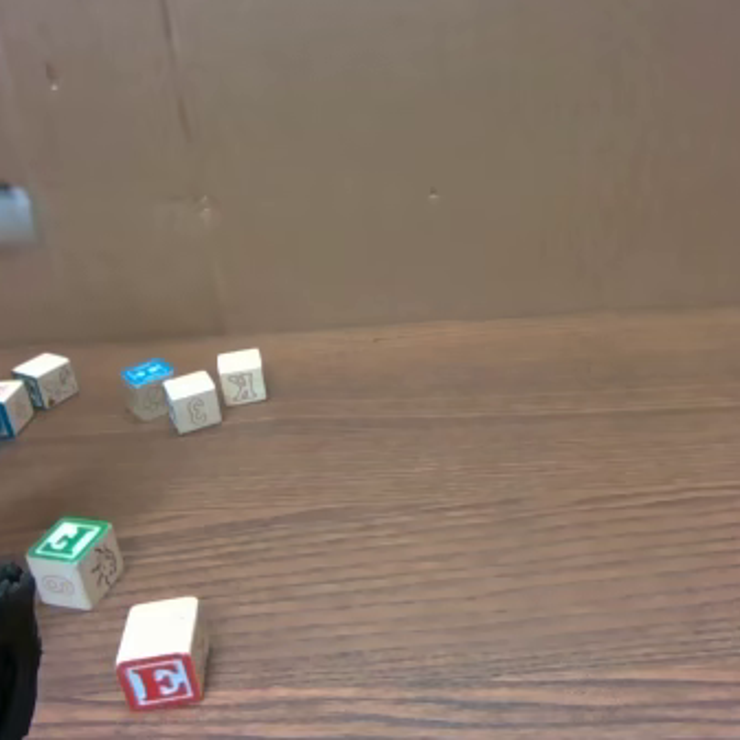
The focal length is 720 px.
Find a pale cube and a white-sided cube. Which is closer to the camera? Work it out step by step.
Pale cube: at (192, 400), depth ≈ 48.2 cm
White-sided cube: at (75, 554), depth ≈ 34.0 cm
Depths: 34.0 < 48.2
Closer to the camera: white-sided cube
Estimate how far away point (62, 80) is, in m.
0.55
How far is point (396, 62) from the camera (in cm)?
54.2
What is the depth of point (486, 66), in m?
0.54
